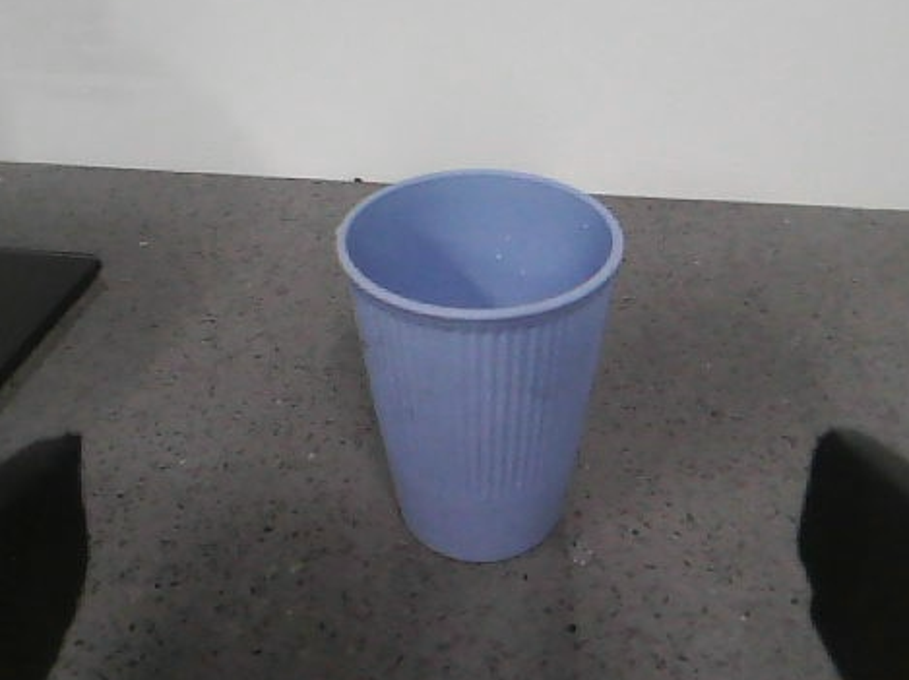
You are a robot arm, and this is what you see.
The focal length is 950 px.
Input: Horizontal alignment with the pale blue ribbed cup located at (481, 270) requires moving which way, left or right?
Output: Right.
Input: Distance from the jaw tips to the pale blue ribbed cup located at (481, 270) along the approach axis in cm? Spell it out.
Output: Twenty centimetres.
